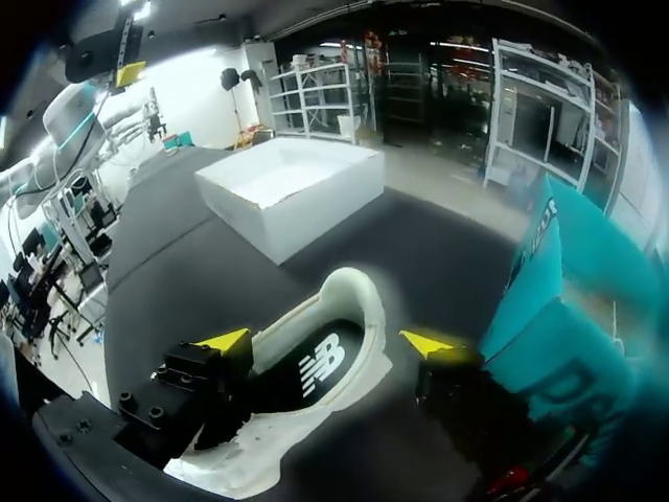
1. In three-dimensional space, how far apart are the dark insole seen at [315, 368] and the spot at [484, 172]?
About 2.85 metres.
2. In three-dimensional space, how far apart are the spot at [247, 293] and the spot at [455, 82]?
About 4.37 metres.
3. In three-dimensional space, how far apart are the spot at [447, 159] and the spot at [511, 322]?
About 3.31 metres.
